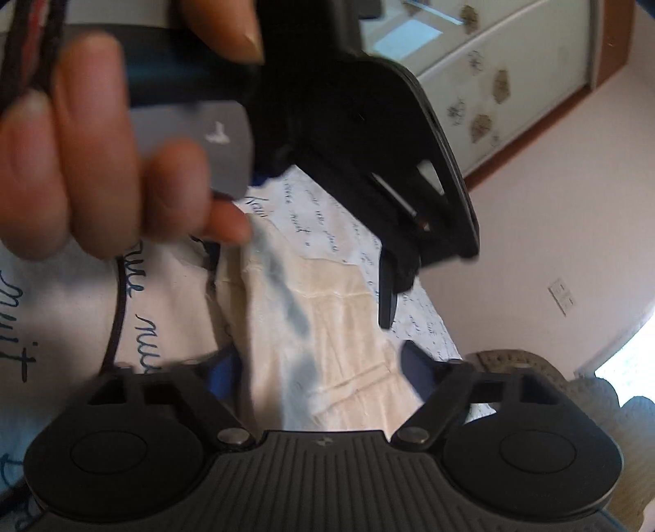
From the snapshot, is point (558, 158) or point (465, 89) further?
point (558, 158)

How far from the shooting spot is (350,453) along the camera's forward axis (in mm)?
53

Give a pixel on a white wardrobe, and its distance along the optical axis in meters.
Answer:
(491,82), 0.989 meters

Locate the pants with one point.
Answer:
(327, 327)

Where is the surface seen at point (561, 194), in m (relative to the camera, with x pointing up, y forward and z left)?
(0.483, 1.333, -1.326)

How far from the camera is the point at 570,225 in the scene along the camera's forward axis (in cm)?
130.0

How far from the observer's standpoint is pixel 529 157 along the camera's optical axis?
1.437m

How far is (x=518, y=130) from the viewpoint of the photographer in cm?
140.4

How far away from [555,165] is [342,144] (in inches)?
75.46

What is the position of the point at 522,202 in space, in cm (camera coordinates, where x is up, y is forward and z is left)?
(43.3, 146.0, -110.3)

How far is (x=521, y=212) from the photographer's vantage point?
1462mm

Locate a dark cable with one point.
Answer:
[116, 319]

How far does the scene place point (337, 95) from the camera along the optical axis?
0.097 meters

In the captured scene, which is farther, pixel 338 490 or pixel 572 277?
pixel 572 277

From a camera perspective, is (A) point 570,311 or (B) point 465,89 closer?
(B) point 465,89

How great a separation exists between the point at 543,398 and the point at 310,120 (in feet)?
0.406

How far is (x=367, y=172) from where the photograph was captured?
0.116 m

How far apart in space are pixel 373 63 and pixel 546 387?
11.7cm

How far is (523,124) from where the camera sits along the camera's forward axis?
53.55 inches

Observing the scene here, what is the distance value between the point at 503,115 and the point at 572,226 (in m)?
0.719
